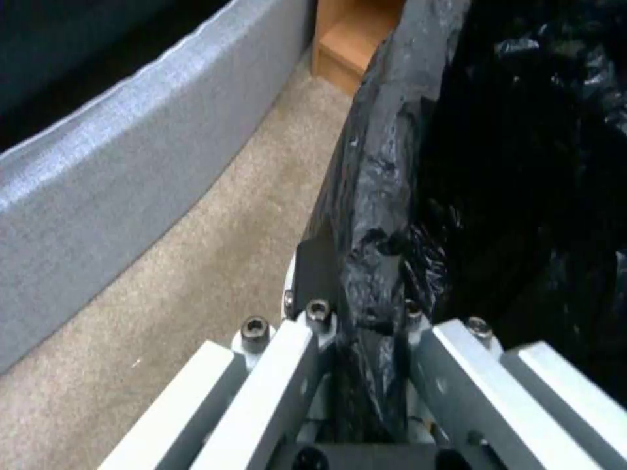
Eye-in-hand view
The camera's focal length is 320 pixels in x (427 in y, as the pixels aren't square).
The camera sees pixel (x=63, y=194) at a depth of 346 millimetres.
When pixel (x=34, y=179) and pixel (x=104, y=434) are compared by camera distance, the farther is pixel (x=104, y=434).
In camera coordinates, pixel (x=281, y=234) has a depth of 539 millimetres.
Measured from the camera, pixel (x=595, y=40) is 181 millimetres away.
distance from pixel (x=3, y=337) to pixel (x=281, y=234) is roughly 367 millimetres
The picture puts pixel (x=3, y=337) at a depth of 374 millimetres.
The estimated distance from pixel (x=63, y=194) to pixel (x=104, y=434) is 221 millimetres.
